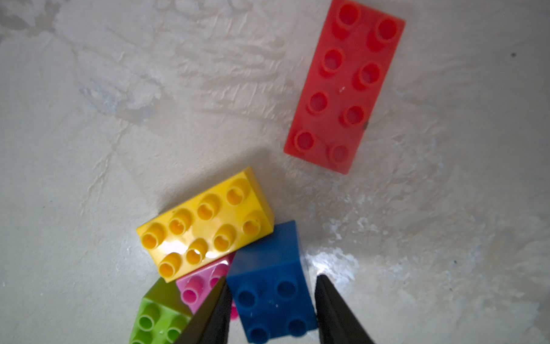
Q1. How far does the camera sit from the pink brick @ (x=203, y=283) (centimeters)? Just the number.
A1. 10.5

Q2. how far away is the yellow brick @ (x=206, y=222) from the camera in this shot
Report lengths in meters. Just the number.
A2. 0.100

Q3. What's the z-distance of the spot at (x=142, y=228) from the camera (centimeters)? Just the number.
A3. 10.4

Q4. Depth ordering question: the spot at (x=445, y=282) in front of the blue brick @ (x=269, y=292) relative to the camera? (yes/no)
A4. No.

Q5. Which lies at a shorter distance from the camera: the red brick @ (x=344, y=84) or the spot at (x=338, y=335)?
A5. spot at (x=338, y=335)

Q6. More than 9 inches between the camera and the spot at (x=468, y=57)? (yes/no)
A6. No.

